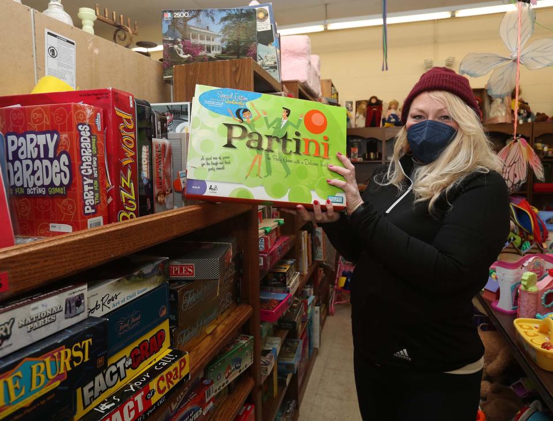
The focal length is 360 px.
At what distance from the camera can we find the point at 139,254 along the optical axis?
0.98 metres

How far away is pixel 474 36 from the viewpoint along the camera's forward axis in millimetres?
5324

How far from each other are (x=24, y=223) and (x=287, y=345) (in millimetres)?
2044

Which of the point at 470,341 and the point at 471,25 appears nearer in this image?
the point at 470,341

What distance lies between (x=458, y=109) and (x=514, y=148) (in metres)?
1.51

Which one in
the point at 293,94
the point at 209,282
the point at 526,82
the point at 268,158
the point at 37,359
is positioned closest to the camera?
the point at 37,359

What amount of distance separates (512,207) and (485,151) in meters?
1.85

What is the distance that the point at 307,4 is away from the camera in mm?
5223

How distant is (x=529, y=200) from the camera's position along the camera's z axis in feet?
15.9

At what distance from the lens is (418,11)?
4.50 metres

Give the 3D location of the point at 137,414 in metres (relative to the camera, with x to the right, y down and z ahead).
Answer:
(-0.27, 0.39, 0.69)

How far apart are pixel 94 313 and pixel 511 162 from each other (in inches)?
103

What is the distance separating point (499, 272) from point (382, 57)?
15.2ft

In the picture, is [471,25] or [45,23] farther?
[471,25]

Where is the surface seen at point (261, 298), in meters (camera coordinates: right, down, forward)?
(-0.08, 0.48, 1.95)

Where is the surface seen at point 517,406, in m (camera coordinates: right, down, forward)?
(1.39, 1.13, 2.07)

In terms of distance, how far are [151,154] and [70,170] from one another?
0.23m

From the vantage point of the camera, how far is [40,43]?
1021 millimetres

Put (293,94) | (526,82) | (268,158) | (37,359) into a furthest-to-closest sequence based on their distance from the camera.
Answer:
(526,82)
(293,94)
(268,158)
(37,359)

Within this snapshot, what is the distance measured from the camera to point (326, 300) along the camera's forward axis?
421 centimetres

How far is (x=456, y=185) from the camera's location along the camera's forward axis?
1.12 metres

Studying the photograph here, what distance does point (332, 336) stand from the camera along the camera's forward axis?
12.1 feet
